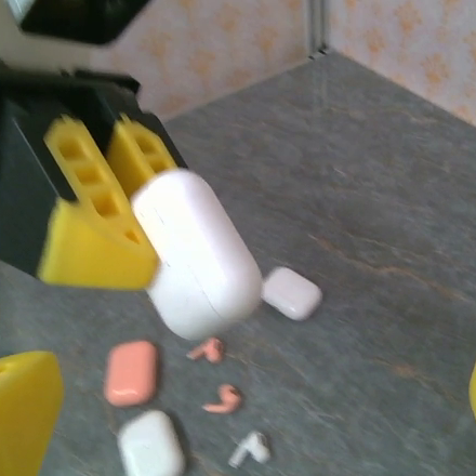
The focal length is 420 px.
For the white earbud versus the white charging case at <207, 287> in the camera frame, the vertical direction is down.
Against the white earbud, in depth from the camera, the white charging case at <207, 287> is closer.
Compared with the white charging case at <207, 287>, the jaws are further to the right in the image.
